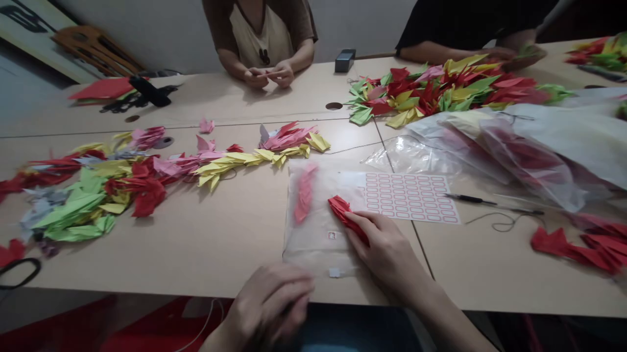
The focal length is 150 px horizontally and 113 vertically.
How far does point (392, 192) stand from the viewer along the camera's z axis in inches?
11.78

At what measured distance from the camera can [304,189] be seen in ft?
0.973

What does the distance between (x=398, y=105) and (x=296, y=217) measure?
0.471 meters

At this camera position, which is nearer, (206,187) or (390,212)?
(390,212)

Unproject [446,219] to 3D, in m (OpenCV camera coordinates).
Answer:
(0.235, 0.096, 0.263)

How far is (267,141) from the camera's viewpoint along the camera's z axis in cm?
38.7

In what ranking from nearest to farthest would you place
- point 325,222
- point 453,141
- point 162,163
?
point 325,222
point 453,141
point 162,163

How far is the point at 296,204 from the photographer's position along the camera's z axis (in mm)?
282

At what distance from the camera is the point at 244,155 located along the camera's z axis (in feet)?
1.204

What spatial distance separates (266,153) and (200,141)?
0.192 meters

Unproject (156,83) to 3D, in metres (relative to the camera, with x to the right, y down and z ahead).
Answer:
(-0.652, -0.532, 0.662)

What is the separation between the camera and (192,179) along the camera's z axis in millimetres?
350

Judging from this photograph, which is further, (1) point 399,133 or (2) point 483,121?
(1) point 399,133

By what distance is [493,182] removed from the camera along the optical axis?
0.952 feet

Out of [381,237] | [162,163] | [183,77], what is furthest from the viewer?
[183,77]

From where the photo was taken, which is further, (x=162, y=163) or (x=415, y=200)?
(x=162, y=163)

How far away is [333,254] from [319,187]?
15.3 centimetres

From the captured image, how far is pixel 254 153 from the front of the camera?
37.8 cm

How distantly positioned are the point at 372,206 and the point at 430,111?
14.53 inches

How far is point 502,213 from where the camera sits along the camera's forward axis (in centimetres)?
26.2

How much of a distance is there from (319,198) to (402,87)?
1.602ft

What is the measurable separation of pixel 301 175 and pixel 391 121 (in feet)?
1.039

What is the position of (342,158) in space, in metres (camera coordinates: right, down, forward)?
(0.079, -0.055, 0.355)
